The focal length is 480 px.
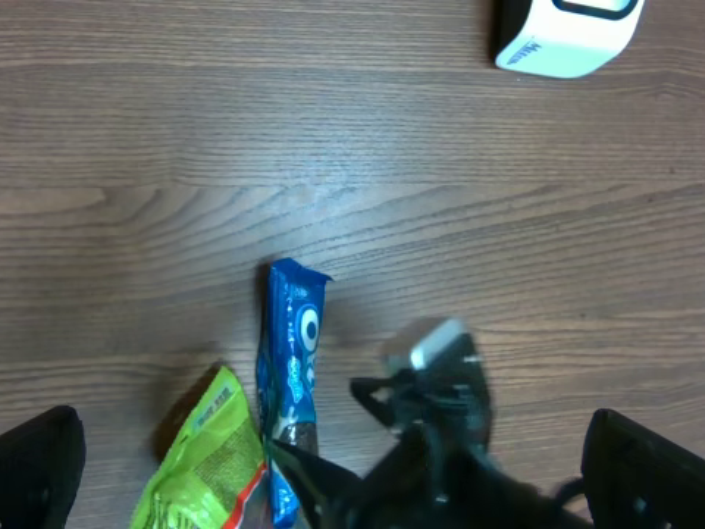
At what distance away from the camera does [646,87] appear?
45.0 cm

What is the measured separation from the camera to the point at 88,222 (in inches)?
12.96

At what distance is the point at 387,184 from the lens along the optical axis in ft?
1.271

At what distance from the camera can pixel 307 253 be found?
14.67 inches

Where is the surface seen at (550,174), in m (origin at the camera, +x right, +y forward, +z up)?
(0.173, 0.427, 0.079)

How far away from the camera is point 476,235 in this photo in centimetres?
41.1

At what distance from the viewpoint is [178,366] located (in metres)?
0.351

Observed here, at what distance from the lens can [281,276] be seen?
0.330 meters

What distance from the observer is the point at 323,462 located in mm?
260

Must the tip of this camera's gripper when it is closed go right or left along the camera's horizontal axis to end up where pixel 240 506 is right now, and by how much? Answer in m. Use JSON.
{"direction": "left", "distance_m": 0.070}

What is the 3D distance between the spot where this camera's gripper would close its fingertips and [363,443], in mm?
321

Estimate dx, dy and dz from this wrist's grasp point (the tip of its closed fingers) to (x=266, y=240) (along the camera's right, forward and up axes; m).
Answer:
(-0.060, 0.269, 0.052)

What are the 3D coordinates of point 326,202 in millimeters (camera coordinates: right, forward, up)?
(-21, 375, 49)

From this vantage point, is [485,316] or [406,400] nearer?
[406,400]

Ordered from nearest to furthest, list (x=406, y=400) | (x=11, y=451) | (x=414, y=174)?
(x=11, y=451) < (x=406, y=400) < (x=414, y=174)

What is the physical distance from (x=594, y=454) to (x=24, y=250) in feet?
1.177

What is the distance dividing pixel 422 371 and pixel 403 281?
0.598 ft

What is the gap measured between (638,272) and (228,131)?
1.279ft

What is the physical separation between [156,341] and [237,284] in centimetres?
7.3

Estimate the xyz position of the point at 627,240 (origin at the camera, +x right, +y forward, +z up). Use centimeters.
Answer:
(25.4, 45.2, 2.2)

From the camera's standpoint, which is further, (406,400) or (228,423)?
(228,423)

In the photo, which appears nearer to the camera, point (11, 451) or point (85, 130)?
point (11, 451)

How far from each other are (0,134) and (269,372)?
0.812 feet

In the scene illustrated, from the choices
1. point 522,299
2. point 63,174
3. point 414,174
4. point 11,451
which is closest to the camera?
point 11,451

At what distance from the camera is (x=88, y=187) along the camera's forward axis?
328 mm

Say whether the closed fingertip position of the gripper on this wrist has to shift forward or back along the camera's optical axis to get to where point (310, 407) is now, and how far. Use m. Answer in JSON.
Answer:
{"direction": "forward", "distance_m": 0.237}

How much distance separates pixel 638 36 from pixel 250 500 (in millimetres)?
514
